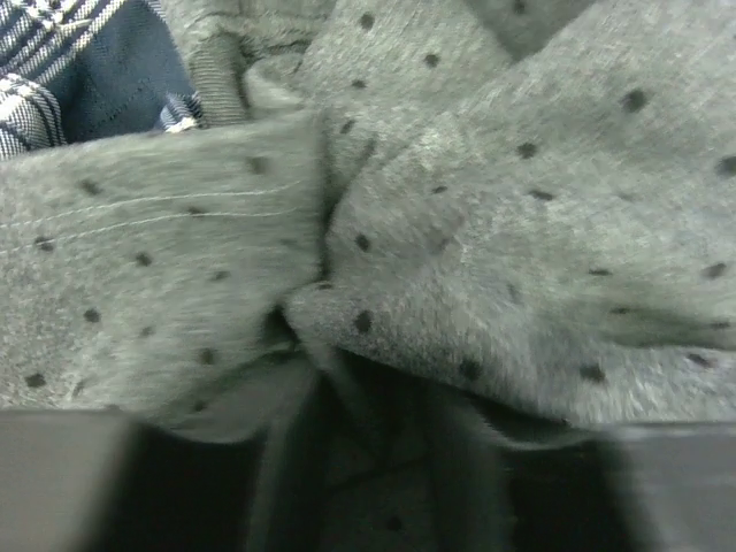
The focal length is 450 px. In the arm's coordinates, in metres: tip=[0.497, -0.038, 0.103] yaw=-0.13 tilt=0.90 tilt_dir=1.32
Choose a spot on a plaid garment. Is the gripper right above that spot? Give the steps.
Plaid garment: pixel (69, 58)
Going straight down, the gripper lands at: (372, 337)
Gap right in the picture: about -0.100 m
Gap up in the picture: about 0.093 m
Picture right, in the arm's axes = (cos(yaw), sin(yaw)) = (cos(-0.13), sin(-0.13)) = (0.992, -0.130)
Picture up, in the arm's axes = (-sin(yaw), cos(yaw)) = (0.130, 0.992)
Move = gap right * picture right + gap up * picture up = -0.100 * (0.992, -0.130) + 0.093 * (0.130, 0.992) = (-0.087, 0.105) m
Target = tip + move = (0.497, -0.038) + (-0.087, 0.105) = (0.410, 0.067) m
Length of the move = sqrt((-0.087)^2 + 0.105^2) = 0.136 m
Lined up (within 0.02 m)? 0.136 >= 0.02, so no
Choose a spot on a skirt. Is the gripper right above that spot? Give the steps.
Skirt: pixel (483, 230)
Going straight down, the gripper lands at: (372, 337)
Gap right in the picture: about 0.017 m
Gap up in the picture: about 0.029 m
Picture right, in the arm's axes = (cos(yaw), sin(yaw)) = (cos(-0.13), sin(-0.13)) = (0.992, -0.130)
Picture up, in the arm's axes = (-sin(yaw), cos(yaw)) = (0.130, 0.992)
Move = gap right * picture right + gap up * picture up = 0.017 * (0.992, -0.130) + 0.029 * (0.130, 0.992) = (0.021, 0.027) m
Target = tip + move = (0.497, -0.038) + (0.021, 0.027) = (0.518, -0.011) m
Length of the move = sqrt(0.021^2 + 0.027^2) = 0.034 m
Lined up (within 0.02 m)? 0.034 >= 0.02, so no
